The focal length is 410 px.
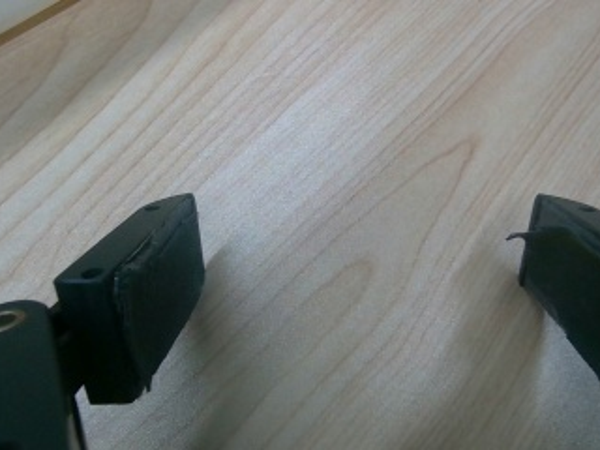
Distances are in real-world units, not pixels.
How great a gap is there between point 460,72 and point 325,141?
0.051 metres

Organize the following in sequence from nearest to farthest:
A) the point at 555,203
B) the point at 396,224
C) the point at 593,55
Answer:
the point at 555,203 < the point at 396,224 < the point at 593,55

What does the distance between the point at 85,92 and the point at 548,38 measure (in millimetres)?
152

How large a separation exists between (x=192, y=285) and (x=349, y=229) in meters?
0.041

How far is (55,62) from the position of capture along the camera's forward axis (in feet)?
0.452

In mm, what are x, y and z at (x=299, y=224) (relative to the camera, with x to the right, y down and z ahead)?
(0, 0, 108)

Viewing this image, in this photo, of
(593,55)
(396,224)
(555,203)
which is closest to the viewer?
(555,203)

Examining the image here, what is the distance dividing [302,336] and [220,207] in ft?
0.135

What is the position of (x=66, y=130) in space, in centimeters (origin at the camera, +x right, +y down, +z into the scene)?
(-6.9, -2.8, 12.6)

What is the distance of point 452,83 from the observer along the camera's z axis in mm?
124

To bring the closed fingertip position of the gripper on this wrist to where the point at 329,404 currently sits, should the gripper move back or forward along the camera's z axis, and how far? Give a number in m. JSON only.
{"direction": "back", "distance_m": 0.021}

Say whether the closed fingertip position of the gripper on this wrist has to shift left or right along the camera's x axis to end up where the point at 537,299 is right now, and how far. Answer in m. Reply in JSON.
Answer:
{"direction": "right", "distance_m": 0.036}

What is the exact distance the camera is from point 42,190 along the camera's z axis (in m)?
0.117

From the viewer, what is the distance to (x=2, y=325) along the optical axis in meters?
0.064

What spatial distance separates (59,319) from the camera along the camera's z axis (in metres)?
0.067

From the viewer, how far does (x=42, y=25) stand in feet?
0.476

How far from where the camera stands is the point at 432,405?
0.285 ft

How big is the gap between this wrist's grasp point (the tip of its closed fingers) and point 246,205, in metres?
0.034

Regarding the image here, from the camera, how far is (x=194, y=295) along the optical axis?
3.82 inches

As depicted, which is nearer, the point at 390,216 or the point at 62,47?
the point at 390,216

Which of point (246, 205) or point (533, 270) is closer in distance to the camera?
point (533, 270)

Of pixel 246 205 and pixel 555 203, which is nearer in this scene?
pixel 555 203

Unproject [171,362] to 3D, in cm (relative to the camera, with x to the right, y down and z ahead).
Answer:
(-2.9, 3.2, 9.6)

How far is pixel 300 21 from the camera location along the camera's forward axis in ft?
0.458

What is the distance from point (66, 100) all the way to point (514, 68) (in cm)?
14.1

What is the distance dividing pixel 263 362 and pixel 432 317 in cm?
4.1

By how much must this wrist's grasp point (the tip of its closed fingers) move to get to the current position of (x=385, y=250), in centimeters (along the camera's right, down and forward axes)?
(0.3, 0.4, -0.8)
